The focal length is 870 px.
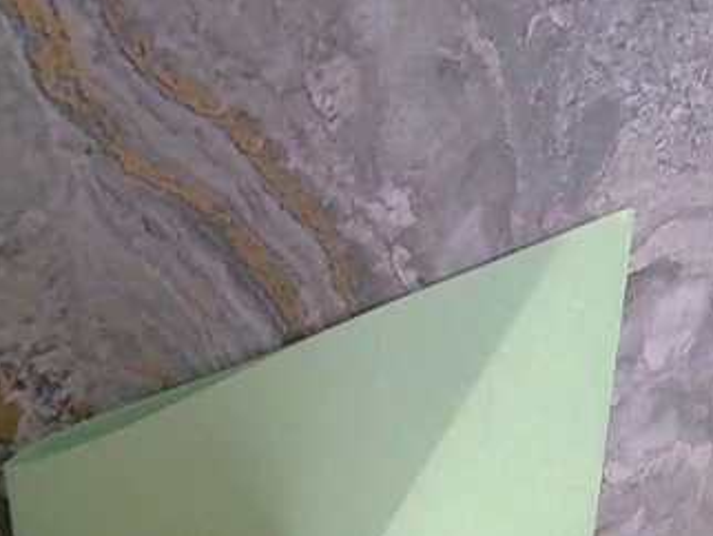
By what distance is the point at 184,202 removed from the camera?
7.0 centimetres

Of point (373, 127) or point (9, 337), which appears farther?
point (373, 127)

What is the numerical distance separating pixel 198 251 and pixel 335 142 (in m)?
0.018

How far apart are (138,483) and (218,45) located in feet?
0.120

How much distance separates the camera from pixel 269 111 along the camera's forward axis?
0.074m

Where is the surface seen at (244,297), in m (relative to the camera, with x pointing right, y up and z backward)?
(-0.010, -0.003, -0.077)

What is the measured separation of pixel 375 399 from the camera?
0.094 meters

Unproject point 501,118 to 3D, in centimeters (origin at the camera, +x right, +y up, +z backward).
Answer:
(1.6, 1.7, -10.0)

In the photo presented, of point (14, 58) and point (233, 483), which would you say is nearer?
point (14, 58)

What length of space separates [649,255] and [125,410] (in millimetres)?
96

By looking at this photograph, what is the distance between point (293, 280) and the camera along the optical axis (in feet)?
0.266

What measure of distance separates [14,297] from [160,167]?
0.050 feet

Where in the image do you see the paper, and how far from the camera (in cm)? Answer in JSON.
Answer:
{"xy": [399, 452], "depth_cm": 10.0}

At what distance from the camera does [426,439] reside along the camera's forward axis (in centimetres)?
10.3

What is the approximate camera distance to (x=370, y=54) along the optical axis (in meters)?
0.082

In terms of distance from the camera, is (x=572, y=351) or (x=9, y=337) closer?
(x=9, y=337)

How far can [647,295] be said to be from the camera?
5.59 inches

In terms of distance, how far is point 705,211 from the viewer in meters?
0.151
